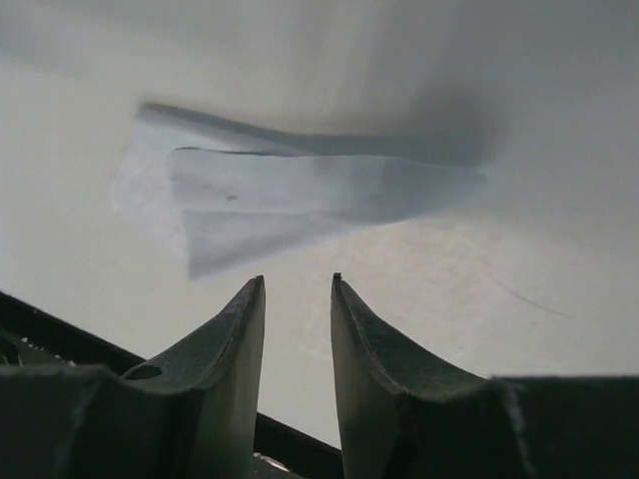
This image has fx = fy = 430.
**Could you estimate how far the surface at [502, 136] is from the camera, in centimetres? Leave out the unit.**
14.8

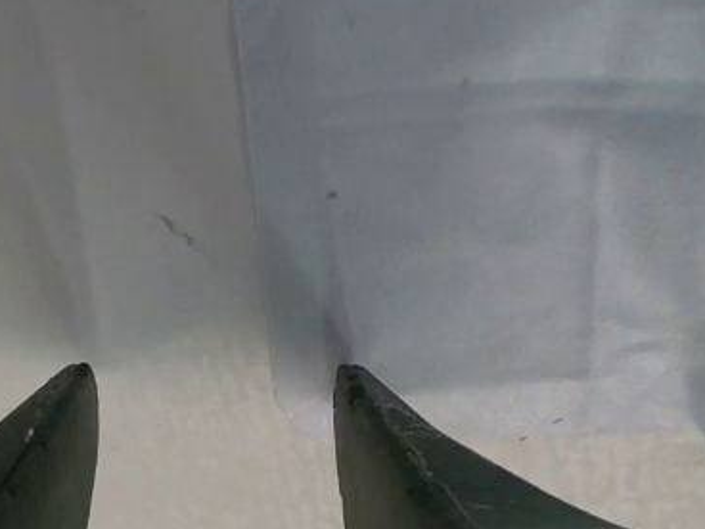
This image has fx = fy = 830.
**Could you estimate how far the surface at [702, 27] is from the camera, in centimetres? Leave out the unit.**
13.0

